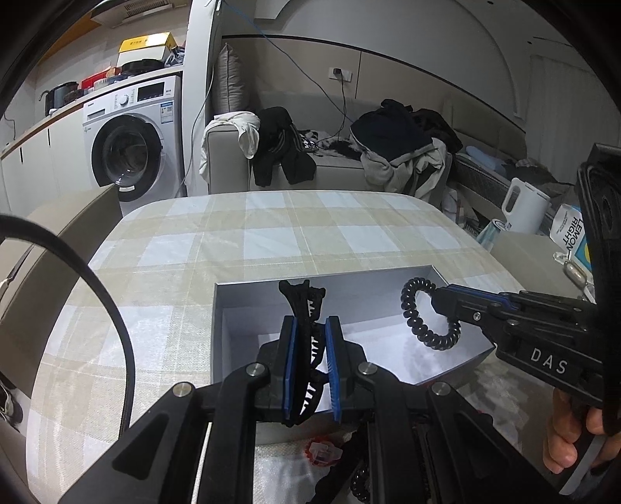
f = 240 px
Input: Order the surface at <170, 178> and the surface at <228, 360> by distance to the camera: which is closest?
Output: The surface at <228, 360>.
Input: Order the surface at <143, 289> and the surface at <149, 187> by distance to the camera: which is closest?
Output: The surface at <143, 289>.
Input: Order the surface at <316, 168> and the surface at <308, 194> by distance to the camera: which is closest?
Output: The surface at <308, 194>.
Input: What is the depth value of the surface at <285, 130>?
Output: 109.2 centimeters.
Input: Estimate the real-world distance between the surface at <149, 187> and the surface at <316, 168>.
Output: 83.7 centimeters.
